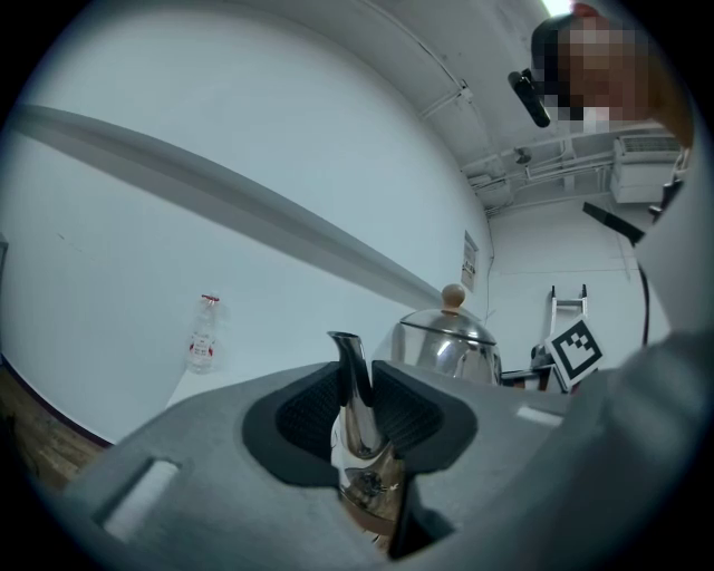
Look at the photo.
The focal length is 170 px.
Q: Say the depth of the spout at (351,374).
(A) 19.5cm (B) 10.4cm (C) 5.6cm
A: (B)
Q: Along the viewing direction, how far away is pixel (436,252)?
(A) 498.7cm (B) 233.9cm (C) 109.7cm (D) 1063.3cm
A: (C)
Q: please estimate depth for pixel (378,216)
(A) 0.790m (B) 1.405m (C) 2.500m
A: (A)
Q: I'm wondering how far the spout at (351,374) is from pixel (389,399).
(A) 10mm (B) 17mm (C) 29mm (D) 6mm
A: (C)
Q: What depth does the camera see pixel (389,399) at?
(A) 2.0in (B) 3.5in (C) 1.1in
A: (B)
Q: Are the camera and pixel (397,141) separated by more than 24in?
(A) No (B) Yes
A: (B)
